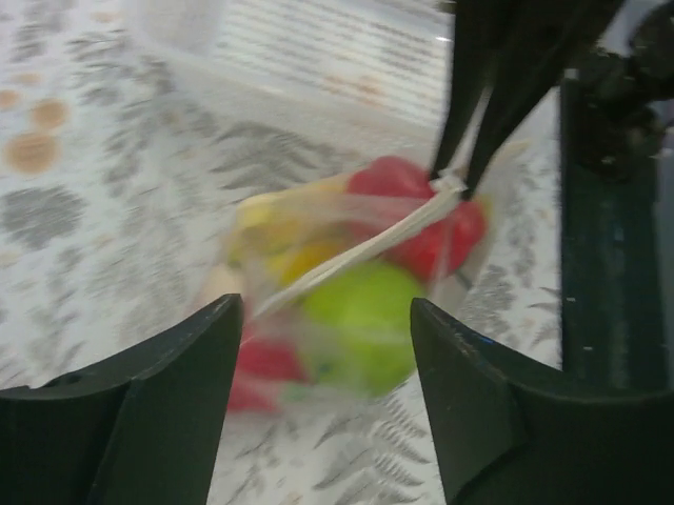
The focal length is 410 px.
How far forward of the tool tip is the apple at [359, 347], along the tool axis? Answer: 0.7 in.
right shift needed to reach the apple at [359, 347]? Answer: Yes.
